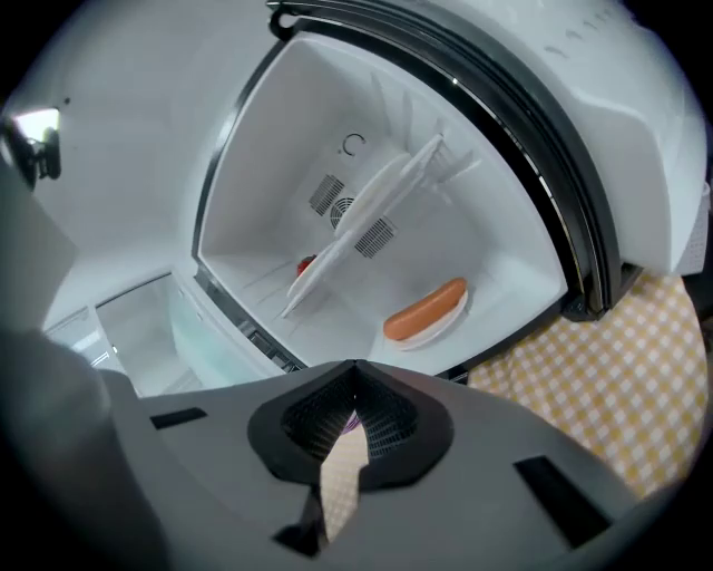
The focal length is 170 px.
camera-to-spot at pixel (440, 239) distance - 32 cm
depth order the spot at pixel (486, 180) vs the spot at pixel (221, 261) - farther - the spot at pixel (221, 261)
the spot at pixel (458, 356) camera depth - 19 cm
the spot at pixel (287, 252)-the spot at pixel (345, 196) closer to camera - the spot at pixel (345, 196)
the spot at pixel (401, 200) distance to camera - 31 cm
